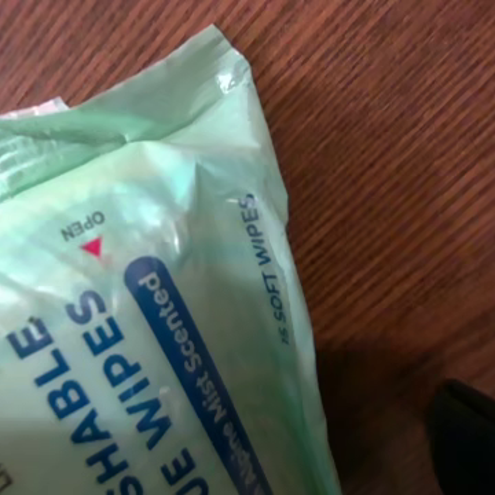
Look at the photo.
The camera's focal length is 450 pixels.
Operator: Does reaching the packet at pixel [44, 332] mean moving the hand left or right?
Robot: left
